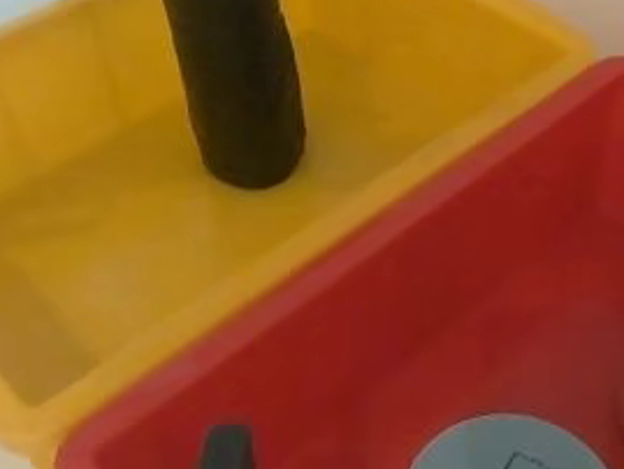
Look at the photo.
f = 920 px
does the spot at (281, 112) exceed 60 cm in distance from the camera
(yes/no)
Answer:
no
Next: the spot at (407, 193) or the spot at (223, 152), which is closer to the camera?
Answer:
the spot at (407, 193)
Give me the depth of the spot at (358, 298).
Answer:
30.0 cm
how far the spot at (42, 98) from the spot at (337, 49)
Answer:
14.4 cm
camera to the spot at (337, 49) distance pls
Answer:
46.4 cm
